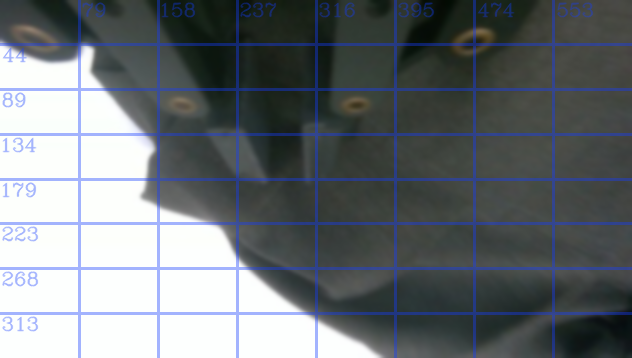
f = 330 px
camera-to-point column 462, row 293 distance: 14 cm
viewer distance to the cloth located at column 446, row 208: 11 cm
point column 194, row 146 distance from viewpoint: 10 cm
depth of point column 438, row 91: 10 cm
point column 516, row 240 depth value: 13 cm
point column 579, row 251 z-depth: 13 cm
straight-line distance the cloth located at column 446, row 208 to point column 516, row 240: 4 cm
